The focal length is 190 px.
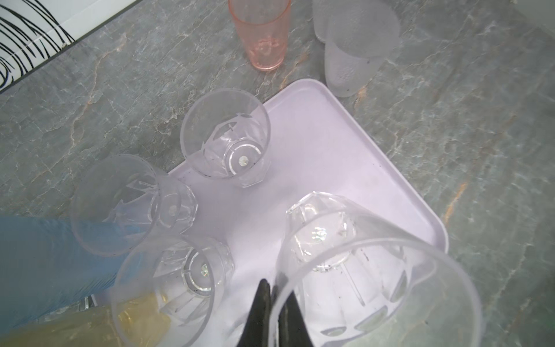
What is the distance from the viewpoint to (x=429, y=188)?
0.793ft

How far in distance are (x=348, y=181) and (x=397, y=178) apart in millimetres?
59

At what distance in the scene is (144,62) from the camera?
31.6 cm

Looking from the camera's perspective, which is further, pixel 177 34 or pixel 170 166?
pixel 177 34

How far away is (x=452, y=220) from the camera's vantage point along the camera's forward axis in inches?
9.14

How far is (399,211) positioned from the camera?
0.236 m

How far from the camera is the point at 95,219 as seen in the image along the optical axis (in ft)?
0.612

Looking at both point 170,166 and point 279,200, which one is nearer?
point 279,200

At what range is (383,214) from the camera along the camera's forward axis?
0.237 meters

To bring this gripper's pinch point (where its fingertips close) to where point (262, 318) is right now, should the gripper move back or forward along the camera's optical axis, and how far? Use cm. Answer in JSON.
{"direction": "back", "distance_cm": 2.7}

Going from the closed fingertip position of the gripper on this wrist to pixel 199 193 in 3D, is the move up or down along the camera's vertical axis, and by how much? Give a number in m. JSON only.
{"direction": "up", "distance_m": 0.028}

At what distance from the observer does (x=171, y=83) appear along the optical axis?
0.998ft

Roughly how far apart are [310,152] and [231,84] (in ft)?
0.517

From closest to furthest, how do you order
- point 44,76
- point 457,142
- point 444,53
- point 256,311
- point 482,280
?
1. point 256,311
2. point 482,280
3. point 457,142
4. point 444,53
5. point 44,76

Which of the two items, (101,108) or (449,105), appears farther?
(101,108)

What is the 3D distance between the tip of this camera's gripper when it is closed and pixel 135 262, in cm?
14.4

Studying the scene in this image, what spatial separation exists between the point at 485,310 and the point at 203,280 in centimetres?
31.8

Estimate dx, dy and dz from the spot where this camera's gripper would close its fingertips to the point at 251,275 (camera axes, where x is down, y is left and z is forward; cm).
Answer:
(6.3, 2.9, 14.0)

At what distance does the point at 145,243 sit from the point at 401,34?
1.343ft

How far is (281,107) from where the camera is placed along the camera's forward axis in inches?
10.90

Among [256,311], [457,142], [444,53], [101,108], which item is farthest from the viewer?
[101,108]

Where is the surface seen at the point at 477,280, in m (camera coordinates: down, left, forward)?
(0.110, -0.227, 0.217)

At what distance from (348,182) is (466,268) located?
156 millimetres

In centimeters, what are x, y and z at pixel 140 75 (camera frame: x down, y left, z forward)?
(-15.0, 21.7, 31.1)

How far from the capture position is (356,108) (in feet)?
0.892

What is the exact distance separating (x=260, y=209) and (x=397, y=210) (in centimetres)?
16.8

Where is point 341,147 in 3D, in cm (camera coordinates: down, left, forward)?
(-3.5, -8.7, 25.8)
